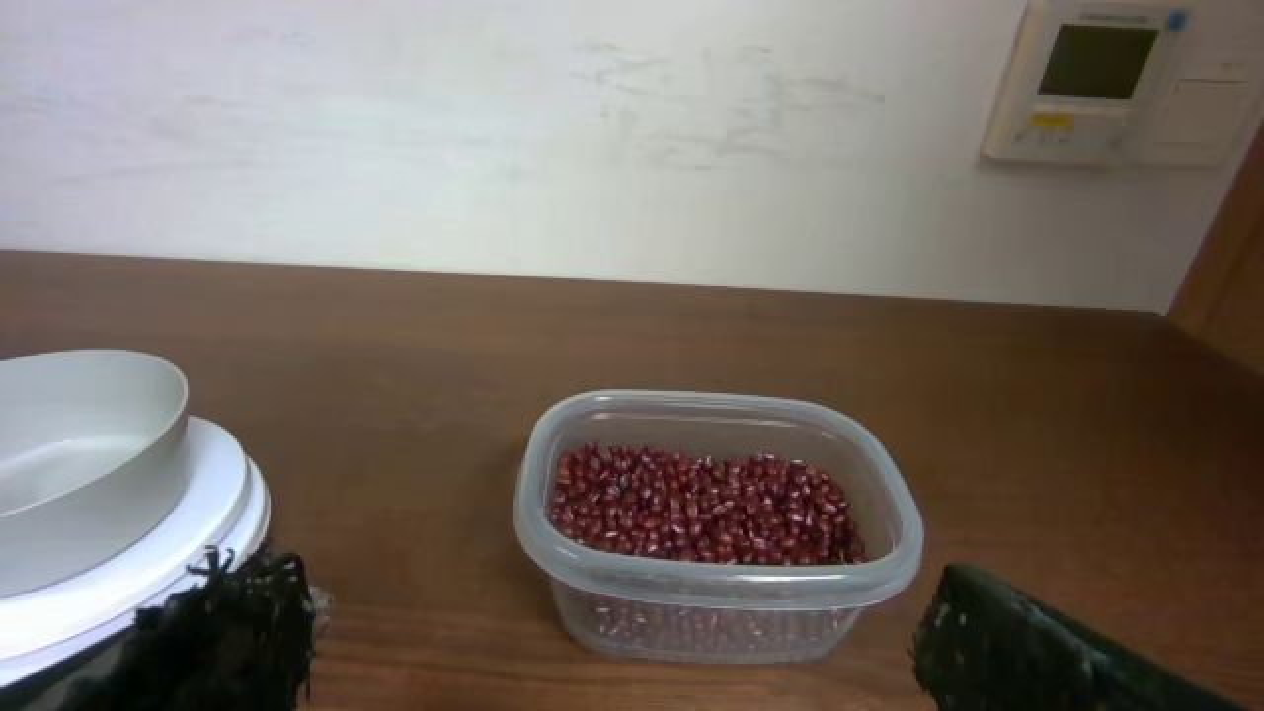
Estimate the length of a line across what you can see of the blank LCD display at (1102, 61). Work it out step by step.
True size ≈ 7.9 cm
Edges: (1051, 59), (1144, 64)
Size in pixels = √((1144 - 1051)² + (64 - 59)²) = 93 px
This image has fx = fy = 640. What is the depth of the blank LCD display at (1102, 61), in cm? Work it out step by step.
Distance = focal length · true size / size in pixels = 640 · 7.9 / 93 = 54.4 cm
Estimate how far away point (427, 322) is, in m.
0.530
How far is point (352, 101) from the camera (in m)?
0.549
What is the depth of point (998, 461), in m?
0.412
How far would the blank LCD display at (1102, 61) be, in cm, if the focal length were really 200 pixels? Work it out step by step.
Distance = focal length · true size / size in pixels = 200 · 7.9 / 93 = 17.0 cm
